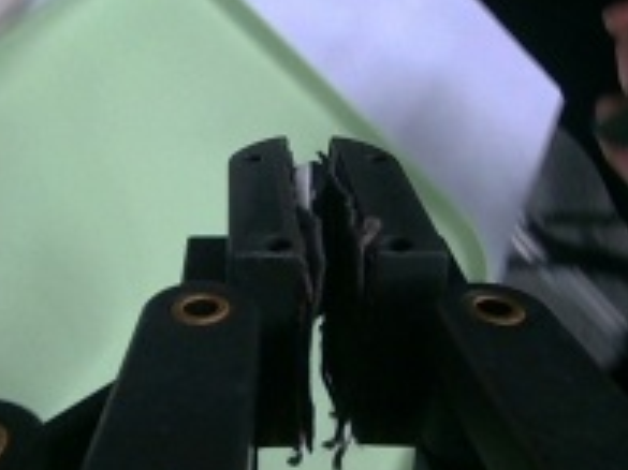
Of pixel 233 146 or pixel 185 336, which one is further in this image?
pixel 233 146

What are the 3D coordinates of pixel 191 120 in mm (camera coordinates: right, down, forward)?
(-59, -55, 330)

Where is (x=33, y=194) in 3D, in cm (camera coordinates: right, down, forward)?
(-11.3, -1.6, 27.1)

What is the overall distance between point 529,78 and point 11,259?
40.7 centimetres

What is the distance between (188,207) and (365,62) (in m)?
0.17

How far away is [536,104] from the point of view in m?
0.52

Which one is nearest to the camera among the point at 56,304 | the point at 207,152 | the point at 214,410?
the point at 214,410

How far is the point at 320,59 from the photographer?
40.1 centimetres

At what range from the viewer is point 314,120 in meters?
0.38

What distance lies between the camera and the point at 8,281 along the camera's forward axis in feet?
0.83

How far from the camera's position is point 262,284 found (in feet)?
0.26

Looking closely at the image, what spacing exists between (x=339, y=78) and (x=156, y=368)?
0.36 m

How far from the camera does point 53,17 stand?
0.972 feet

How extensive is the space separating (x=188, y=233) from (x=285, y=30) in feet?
0.49

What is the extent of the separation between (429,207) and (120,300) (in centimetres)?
19.5

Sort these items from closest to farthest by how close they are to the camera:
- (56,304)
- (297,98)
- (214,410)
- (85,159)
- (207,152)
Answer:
(214,410), (56,304), (85,159), (207,152), (297,98)

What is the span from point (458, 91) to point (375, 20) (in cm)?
7.5

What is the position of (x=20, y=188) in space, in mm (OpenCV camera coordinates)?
(-117, -18, 268)

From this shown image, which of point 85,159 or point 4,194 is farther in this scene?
point 85,159

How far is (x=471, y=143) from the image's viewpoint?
18.03 inches

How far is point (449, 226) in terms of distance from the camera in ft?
1.34

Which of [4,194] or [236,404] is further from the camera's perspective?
[4,194]

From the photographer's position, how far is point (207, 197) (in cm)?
32.0
